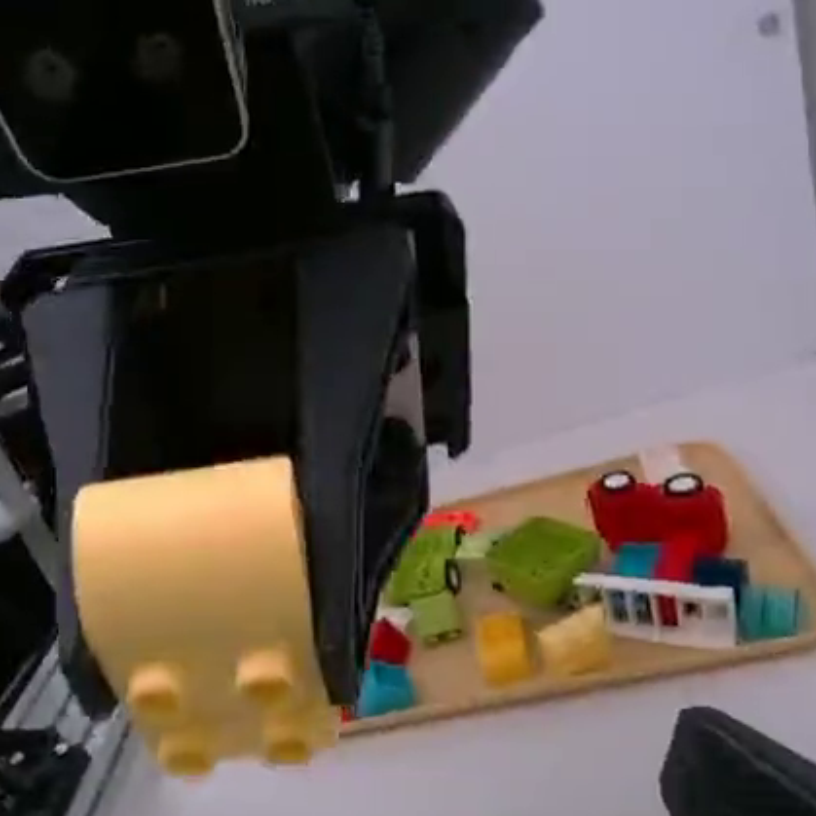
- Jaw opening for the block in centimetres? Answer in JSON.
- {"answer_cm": 3.1}
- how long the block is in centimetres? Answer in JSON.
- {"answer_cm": 4.6}
